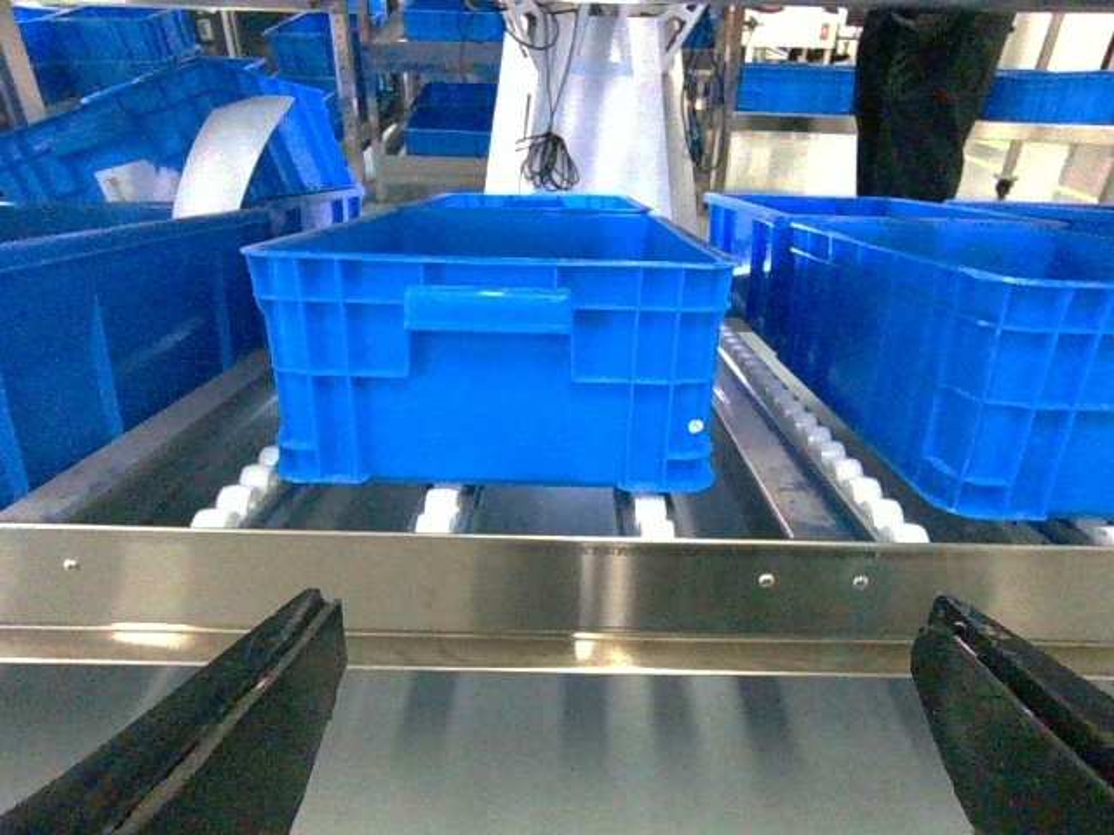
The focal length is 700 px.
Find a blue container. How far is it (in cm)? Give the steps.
Location: (470, 347)
Edges: (270, 341), (713, 352)
Apparent size = √((713 − 270)² + (352 − 341)²) = 443 px
Real size ≈ 29.0 cm
Depth = focal length × real size / apparent size = 700 × 29.0 / 443 = 45.8 cm
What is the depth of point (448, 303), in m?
0.43
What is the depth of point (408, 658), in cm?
43.6
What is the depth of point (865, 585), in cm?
41.9
